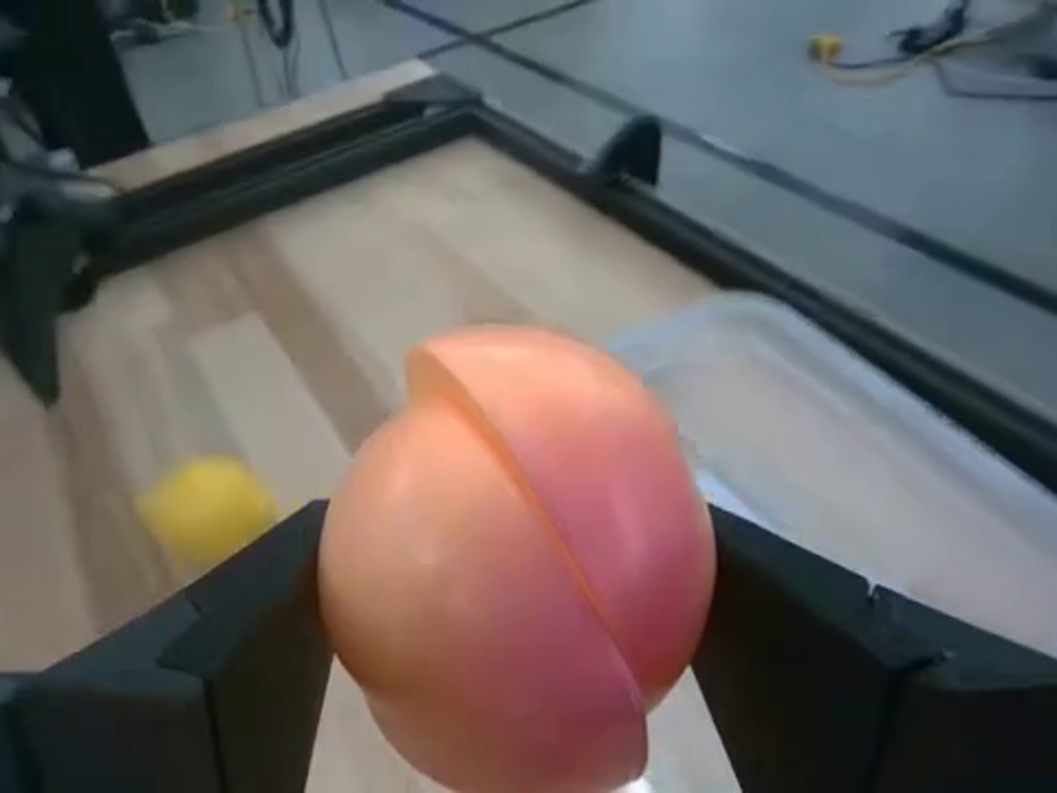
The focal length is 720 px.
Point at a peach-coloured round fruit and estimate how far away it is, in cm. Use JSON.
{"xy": [516, 551], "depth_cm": 7.3}
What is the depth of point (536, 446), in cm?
7.6
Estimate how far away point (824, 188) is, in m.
2.06
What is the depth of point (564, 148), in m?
0.51
